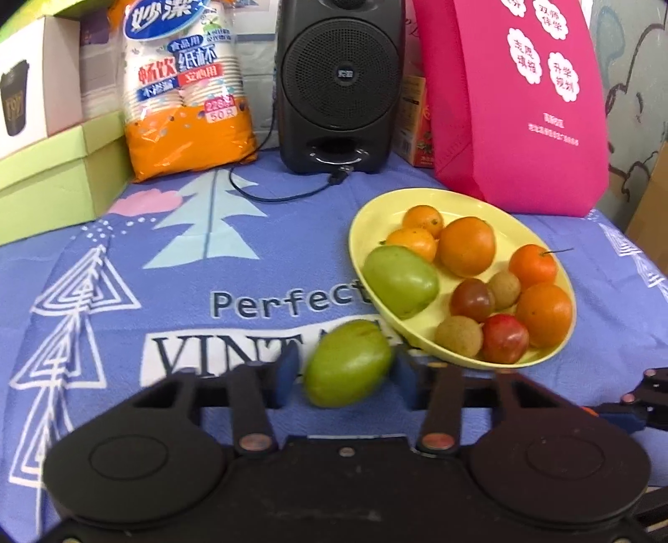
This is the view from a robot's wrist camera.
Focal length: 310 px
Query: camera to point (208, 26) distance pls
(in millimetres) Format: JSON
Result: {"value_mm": 228}
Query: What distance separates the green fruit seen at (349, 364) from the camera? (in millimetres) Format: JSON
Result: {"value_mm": 130}
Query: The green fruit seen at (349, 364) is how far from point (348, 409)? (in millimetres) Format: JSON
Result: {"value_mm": 30}
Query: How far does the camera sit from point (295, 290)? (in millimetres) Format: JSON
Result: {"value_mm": 198}
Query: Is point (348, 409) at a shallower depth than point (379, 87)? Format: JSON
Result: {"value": true}
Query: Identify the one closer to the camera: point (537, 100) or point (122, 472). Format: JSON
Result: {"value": "point (122, 472)"}
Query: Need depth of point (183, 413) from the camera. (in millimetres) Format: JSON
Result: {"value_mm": 67}
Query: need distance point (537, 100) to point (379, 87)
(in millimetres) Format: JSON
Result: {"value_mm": 184}
